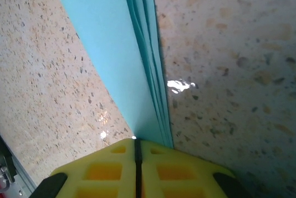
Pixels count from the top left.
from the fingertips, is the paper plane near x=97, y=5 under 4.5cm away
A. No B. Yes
A
